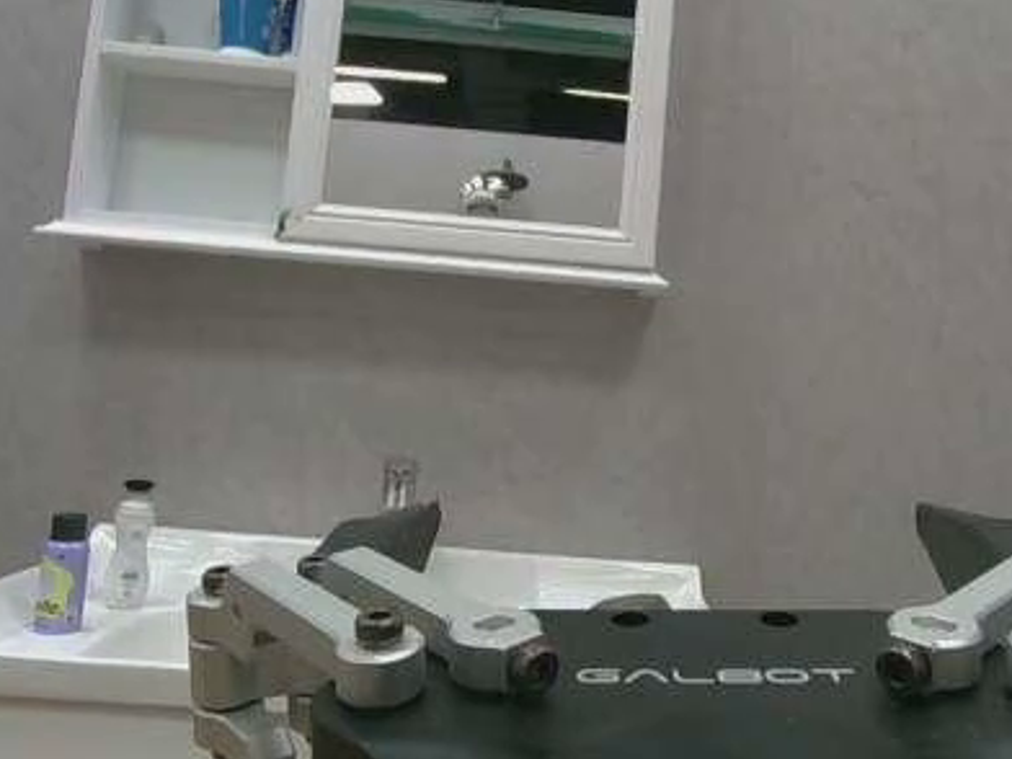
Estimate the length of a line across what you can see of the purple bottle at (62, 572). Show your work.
True size: about 12.3 cm
Endpoints: (55, 632), (71, 512)
Size in the image = sqrt((71 - 55)^2 + (632 - 512)^2) = 121 px
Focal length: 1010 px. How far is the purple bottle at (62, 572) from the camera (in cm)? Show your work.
Distance from the camera = focal length * true size / size in the image = 1010 * 12.3 / 121 = 102.7 cm
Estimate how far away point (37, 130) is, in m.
1.358
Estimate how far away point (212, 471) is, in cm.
134.0
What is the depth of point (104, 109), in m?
1.310
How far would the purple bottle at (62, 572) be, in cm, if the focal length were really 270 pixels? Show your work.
Distance from the camera = focal length * true size / size in the image = 270 * 12.3 / 121 = 27.4 cm
